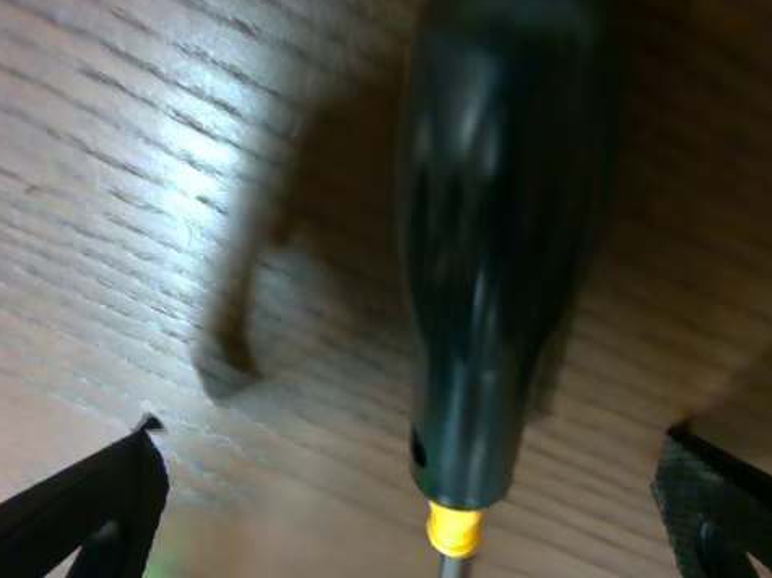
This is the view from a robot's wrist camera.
Align with the black-handled screwdriver: left or right? right
Along the viewing direction, how far away is the black-handled screwdriver? Use inches. 2.1
